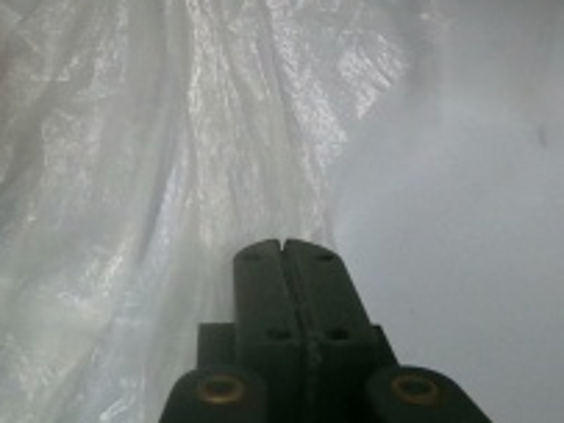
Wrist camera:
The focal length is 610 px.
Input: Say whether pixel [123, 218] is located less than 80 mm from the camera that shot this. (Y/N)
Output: N
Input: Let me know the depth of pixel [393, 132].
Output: 139 mm
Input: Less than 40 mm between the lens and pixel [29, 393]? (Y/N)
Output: N
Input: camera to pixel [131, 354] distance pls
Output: 107 mm
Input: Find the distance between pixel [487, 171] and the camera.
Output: 137 mm
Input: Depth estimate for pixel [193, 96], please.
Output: 138 mm
